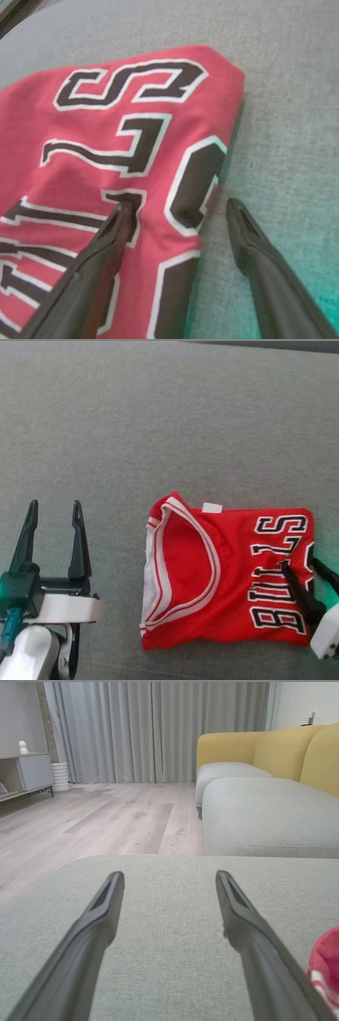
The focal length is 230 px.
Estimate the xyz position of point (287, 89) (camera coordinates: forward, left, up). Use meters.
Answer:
(0.110, -0.056, 0.038)

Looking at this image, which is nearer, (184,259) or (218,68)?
(184,259)

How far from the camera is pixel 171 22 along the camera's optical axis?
0.185 metres

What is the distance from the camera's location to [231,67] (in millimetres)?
109

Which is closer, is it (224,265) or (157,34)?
(224,265)

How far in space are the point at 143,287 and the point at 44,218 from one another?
2.10 inches

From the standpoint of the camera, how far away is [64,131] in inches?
4.45

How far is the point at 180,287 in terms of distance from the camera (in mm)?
77

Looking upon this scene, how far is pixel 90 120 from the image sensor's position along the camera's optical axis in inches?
4.22

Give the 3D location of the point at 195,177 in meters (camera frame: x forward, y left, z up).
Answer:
(0.088, -0.010, -0.003)

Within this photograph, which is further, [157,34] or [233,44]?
[157,34]

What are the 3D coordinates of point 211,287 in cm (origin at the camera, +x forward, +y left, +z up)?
(8.7, -1.6, -4.6)

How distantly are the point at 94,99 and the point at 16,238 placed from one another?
2.78 inches

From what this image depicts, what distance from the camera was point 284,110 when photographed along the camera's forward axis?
4.17 inches

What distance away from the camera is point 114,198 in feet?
0.329

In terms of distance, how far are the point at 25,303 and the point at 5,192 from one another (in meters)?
0.053

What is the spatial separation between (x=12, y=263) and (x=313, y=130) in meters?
0.142

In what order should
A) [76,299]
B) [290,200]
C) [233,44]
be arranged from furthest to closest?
[233,44], [290,200], [76,299]

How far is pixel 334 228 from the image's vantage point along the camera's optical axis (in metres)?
0.077

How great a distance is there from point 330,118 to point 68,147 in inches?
4.46

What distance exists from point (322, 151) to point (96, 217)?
0.320ft

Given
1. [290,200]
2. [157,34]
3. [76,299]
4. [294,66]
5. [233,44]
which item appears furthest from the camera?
[157,34]

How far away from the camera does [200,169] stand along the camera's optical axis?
8.9 centimetres
